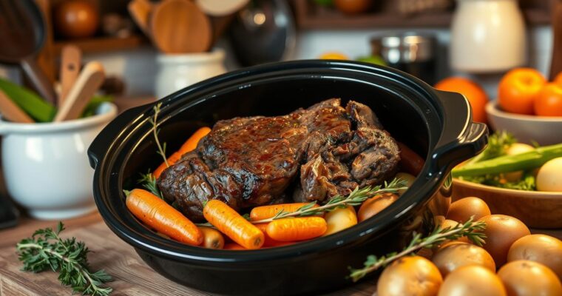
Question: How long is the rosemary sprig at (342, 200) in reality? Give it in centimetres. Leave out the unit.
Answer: 13.9

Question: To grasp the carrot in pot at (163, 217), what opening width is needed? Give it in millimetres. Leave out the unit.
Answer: 25

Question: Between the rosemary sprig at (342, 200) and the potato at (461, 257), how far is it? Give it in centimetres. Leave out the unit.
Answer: 11.7

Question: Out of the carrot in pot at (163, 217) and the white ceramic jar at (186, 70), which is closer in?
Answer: carrot in pot

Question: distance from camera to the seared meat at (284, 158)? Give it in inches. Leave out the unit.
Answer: 35.2

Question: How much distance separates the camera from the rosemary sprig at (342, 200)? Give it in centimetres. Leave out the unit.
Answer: 86.3

